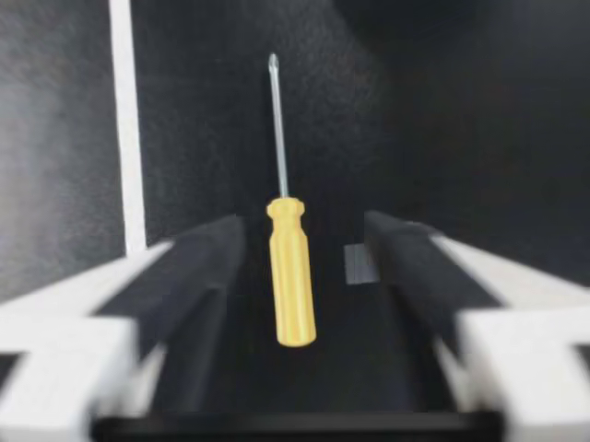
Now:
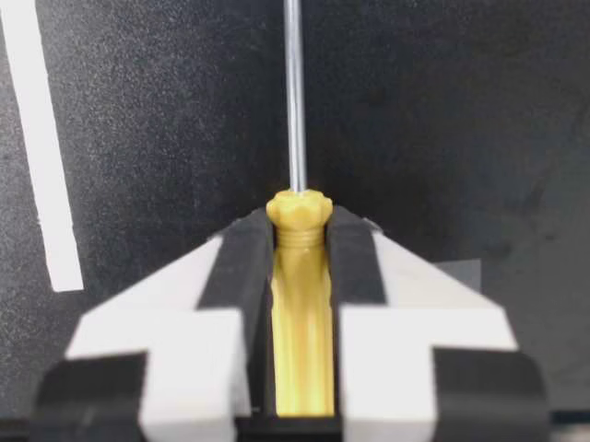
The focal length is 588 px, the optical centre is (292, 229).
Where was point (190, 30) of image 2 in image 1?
[228, 111]
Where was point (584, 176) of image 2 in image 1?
[441, 187]
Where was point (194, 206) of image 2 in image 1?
[226, 203]
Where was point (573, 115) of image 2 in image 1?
[430, 154]
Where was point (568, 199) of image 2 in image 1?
[434, 200]
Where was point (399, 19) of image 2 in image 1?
[334, 106]
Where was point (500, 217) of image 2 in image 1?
[398, 210]
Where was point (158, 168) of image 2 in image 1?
[207, 181]
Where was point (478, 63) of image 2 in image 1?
[377, 127]
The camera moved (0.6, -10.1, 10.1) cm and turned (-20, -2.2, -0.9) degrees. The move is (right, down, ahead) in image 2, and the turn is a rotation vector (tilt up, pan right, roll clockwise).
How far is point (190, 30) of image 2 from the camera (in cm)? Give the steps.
Match in image 1: (228, 111)
Lens distortion: small
Without the rotation = (228, 111) rotated by (20, 2.2, 0.9) degrees = (247, -129)
Disparity in y = -129 - 30 = -159 px
Pixels from centre = -129 - 229 = -358 px
Depth = (focal length * move down - pixels from centre * move ahead) / disparity = (588 * (-10.1) - (-358) * 10.1) / (-159) = (-5938.8 - (-3615.8)) / (-159) = -2323 / (-159) = 14.6 cm
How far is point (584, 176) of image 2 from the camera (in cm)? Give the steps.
Match in image 1: (441, 187)
Lens distortion: small
Without the rotation = (441, 187) rotated by (20, 2.2, 0.9) degrees = (483, -33)
Disparity in y = -33 - 176 = -209 px
Pixels from centre = -33 - 229 = -262 px
Depth = (focal length * move down - pixels from centre * move ahead) / disparity = (588 * (-10.1) - (-262) * 10.1) / (-209) = (-5938.8 - (-2646.2)) / (-209) = -3292.6 / (-209) = 15.8 cm
